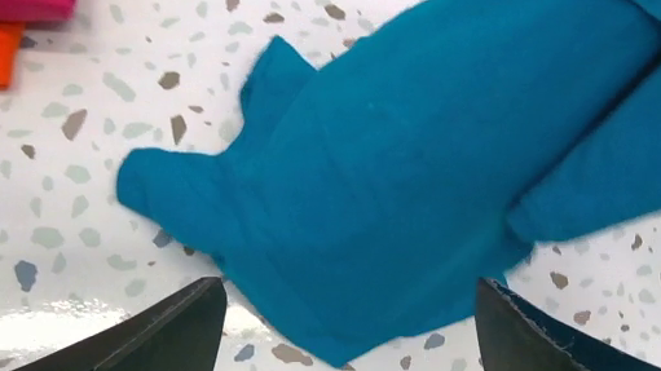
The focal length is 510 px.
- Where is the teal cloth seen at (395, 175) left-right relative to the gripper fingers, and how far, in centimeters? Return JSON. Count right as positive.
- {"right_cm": 2.1}
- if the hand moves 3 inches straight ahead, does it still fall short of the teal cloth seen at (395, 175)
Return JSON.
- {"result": true}
